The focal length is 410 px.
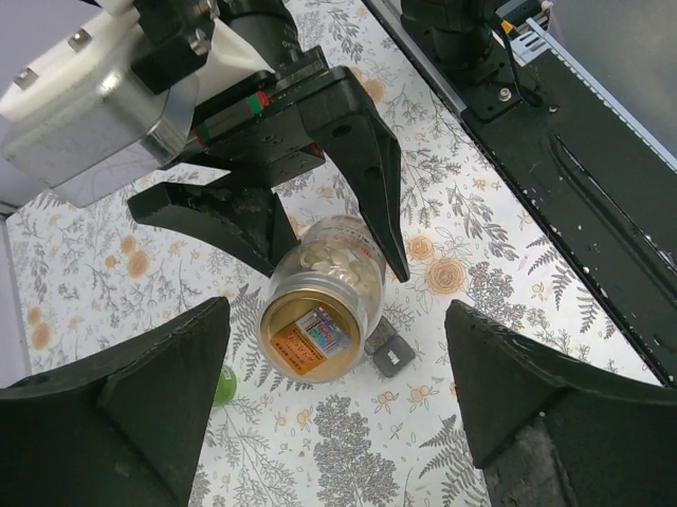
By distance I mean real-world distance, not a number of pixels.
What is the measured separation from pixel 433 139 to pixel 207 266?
0.332 meters

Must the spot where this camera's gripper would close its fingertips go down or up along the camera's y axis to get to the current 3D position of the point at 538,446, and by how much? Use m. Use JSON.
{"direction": "down", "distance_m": 0.018}

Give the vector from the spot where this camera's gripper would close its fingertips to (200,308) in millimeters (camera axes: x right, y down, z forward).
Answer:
(-42, -3, -20)

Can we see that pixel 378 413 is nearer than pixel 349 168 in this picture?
No

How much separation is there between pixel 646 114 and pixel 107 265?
2.334 ft

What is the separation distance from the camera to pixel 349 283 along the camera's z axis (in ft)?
0.533

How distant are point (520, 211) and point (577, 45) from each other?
20.2 cm

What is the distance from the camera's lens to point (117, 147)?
102 millimetres

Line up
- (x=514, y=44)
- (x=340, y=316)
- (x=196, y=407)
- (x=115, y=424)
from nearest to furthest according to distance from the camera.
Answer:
(x=115, y=424)
(x=196, y=407)
(x=340, y=316)
(x=514, y=44)

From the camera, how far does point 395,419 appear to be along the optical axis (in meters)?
0.425

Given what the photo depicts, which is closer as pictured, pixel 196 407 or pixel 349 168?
pixel 196 407

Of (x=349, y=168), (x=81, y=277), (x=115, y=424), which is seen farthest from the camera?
(x=81, y=277)

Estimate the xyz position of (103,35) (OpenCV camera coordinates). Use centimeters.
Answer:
(-5.7, -5.3, 9.8)

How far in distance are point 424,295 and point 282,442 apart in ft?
0.748

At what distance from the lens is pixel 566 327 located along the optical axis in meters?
0.393

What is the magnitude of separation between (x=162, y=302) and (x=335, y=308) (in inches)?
19.25

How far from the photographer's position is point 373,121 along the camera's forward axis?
17.7 centimetres

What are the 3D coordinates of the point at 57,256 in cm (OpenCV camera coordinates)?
(-45.8, -0.2, 66.2)

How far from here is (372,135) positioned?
155 mm

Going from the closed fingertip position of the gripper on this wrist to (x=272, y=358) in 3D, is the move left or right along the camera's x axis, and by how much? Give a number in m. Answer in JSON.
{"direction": "left", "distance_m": 0.023}

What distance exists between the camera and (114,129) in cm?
9.8

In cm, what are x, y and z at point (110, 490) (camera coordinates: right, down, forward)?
(-4.3, 4.4, 7.7)

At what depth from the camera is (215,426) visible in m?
0.493

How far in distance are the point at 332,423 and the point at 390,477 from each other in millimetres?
80

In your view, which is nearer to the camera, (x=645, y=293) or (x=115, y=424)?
(x=115, y=424)

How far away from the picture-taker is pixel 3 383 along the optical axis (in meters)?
0.603

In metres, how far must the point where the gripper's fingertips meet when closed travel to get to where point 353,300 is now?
0.008
